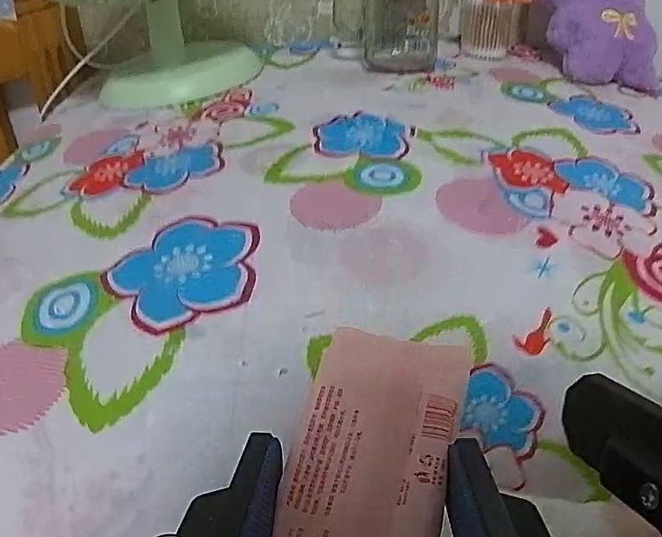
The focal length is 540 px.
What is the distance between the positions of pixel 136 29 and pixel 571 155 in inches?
20.76

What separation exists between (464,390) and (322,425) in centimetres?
3.7

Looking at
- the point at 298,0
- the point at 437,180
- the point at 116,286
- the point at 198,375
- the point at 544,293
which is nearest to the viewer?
the point at 198,375

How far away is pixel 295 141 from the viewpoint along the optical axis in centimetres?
39.1

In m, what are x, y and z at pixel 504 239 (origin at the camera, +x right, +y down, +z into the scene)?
(0.094, -0.017, 0.281)

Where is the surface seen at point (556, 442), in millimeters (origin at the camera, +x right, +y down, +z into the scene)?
(84, 64, 180)

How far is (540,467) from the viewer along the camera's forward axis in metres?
0.172

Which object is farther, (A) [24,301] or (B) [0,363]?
(A) [24,301]

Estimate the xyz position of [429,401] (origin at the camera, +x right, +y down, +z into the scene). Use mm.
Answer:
(24, 33, 129)

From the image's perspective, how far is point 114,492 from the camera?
0.569 feet

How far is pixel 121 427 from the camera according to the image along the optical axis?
19.6 cm

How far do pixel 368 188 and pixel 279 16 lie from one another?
0.391m

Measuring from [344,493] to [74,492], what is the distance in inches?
4.82

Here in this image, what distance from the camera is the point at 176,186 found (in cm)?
34.7

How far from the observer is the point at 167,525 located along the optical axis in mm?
163

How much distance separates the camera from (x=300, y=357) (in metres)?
0.223

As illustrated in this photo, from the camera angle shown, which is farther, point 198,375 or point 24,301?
point 24,301

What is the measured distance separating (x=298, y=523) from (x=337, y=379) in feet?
0.133

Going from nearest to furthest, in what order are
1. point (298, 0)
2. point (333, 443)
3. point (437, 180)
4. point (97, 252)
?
point (333, 443) < point (97, 252) < point (437, 180) < point (298, 0)

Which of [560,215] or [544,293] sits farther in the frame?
[560,215]

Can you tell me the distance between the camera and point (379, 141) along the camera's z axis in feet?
1.254

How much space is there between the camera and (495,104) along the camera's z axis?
44.3 centimetres

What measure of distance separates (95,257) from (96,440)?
0.426 feet
